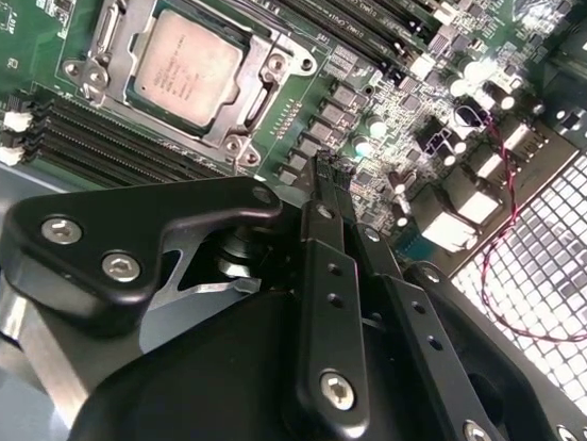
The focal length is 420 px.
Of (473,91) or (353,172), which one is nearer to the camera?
(473,91)

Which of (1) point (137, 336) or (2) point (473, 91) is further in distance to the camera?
(2) point (473, 91)

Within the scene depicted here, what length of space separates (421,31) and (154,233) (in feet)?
0.488

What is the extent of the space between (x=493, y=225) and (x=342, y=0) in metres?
0.127

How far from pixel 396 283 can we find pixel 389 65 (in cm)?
12.2

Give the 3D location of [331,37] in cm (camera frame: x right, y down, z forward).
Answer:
(1.7, -8.1, 18.4)

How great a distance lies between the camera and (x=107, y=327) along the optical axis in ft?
0.231

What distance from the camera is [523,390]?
0.288 feet

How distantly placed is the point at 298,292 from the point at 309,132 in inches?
5.15

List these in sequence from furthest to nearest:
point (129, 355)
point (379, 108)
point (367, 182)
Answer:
point (367, 182) > point (379, 108) > point (129, 355)

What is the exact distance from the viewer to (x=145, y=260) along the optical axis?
7.6 centimetres

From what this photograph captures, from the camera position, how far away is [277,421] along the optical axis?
0.065 metres

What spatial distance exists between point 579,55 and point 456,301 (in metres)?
0.139

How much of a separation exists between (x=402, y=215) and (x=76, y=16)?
18.5 cm

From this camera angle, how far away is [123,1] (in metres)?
0.171

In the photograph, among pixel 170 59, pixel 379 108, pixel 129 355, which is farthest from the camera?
pixel 379 108

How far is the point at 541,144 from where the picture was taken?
199mm

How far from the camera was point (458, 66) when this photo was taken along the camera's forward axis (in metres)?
0.192

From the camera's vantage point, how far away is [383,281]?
3.97 inches

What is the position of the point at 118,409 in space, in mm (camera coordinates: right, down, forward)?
(-23, 25, 57)

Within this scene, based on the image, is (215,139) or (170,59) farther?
(215,139)

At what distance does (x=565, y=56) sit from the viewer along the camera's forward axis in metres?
0.185

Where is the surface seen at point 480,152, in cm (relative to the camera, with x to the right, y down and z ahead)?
(9.5, -3.4, 21.2)
